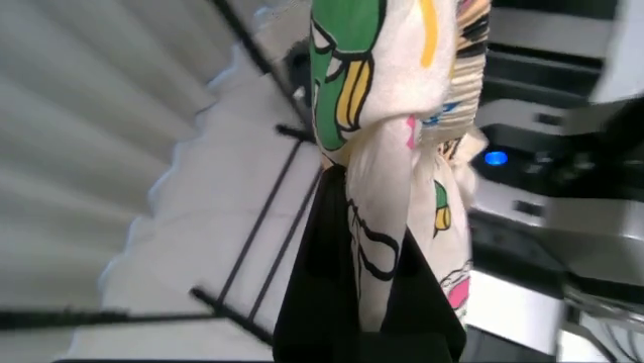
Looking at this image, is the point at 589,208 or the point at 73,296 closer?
the point at 589,208

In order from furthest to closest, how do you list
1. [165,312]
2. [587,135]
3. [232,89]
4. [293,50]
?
[232,89]
[165,312]
[293,50]
[587,135]

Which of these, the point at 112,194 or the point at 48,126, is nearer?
the point at 48,126

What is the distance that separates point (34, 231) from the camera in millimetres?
1082

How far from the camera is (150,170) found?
4.639ft

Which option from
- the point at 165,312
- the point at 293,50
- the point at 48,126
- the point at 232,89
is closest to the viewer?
the point at 293,50

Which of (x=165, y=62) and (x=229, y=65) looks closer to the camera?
(x=165, y=62)

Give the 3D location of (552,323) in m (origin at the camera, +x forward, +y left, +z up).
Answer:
(0.284, -0.202, -0.124)

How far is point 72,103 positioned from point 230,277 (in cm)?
79.1

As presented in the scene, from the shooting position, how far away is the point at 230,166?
1.400m

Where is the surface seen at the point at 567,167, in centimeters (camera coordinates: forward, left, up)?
(32.7, -24.6, 1.4)

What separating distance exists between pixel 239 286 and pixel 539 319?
3.456 feet

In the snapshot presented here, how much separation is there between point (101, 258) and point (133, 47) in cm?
84.7

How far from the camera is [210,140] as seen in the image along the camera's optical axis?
1488 mm

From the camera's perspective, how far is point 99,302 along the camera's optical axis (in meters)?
1.324

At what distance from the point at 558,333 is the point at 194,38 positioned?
1.525 m

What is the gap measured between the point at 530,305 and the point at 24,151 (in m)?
1.328

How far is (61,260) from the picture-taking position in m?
1.203

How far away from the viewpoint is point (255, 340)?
1.077 meters

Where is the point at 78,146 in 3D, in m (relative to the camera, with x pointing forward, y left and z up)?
(1.136, 0.855, 0.124)

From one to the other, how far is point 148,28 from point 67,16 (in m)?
0.253

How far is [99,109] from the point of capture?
1.150m

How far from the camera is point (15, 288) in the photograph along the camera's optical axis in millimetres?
1088
